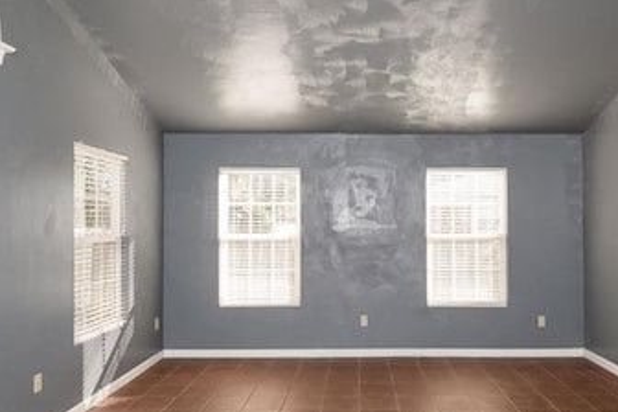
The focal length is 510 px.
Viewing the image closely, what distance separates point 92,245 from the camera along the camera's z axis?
13.9 ft

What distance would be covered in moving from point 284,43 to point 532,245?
323 centimetres

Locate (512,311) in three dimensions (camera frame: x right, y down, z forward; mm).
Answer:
(2158, 1120, 5096)

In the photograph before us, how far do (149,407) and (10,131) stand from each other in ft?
7.03

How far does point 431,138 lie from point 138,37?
9.59 ft

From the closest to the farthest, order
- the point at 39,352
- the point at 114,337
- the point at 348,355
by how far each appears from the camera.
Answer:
1. the point at 39,352
2. the point at 114,337
3. the point at 348,355

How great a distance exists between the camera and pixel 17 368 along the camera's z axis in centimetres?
314

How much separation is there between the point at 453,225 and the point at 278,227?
1875mm

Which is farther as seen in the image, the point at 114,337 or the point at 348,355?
the point at 348,355

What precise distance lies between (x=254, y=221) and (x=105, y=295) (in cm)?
171

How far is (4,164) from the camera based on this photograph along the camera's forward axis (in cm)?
310

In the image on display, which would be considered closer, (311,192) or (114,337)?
(114,337)

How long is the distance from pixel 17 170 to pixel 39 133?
0.33 meters

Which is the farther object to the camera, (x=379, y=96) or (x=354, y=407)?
(x=379, y=96)

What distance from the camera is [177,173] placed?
5600mm

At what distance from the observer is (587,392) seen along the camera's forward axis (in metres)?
3.84

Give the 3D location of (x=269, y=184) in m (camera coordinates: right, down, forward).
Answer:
(-0.39, -0.21, 5.58)

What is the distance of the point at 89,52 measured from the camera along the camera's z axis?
4033mm

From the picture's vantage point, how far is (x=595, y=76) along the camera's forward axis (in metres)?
4.12

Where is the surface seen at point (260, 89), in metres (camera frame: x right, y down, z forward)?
(-0.39, -1.00, 4.62)

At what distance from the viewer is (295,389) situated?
4.24 meters

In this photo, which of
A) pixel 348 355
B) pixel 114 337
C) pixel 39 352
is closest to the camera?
pixel 39 352

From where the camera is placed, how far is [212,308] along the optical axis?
545 cm
